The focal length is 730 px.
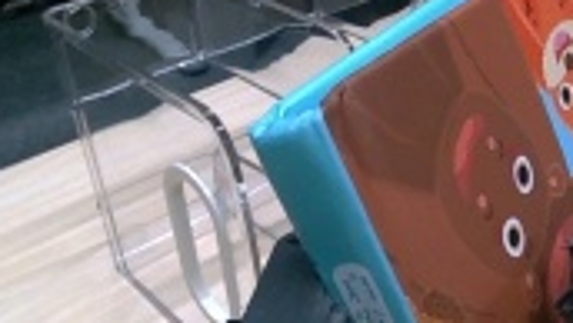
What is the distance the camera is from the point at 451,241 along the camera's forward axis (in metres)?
0.085

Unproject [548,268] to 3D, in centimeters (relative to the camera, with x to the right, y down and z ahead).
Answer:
(3.7, 1.5, 9.8)

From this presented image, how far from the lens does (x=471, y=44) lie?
9.4cm

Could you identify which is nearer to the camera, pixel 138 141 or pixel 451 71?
pixel 451 71

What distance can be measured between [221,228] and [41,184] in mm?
243

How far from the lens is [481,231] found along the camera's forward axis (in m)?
0.089

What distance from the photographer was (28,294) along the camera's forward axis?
0.397 m

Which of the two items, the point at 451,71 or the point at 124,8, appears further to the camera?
the point at 124,8

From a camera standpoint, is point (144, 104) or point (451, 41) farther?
point (144, 104)

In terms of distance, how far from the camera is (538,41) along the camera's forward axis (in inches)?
4.22

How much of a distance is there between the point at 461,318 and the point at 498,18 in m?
0.042

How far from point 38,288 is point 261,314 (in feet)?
1.148

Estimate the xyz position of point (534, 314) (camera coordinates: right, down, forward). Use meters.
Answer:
(0.034, 0.021, 0.093)

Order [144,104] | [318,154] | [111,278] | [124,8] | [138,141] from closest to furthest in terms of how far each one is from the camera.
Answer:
[318,154]
[144,104]
[138,141]
[124,8]
[111,278]

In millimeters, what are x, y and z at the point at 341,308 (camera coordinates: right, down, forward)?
(7, 17, 84)

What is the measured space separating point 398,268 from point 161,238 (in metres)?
0.337

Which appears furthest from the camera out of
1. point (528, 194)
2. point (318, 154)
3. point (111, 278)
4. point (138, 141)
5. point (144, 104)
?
point (111, 278)

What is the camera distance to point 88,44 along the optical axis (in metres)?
0.324

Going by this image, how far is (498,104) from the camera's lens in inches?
3.77

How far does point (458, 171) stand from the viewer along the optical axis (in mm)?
88

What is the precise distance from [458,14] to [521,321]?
0.041 m

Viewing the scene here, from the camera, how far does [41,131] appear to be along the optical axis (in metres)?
1.804

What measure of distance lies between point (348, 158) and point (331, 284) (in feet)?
0.052
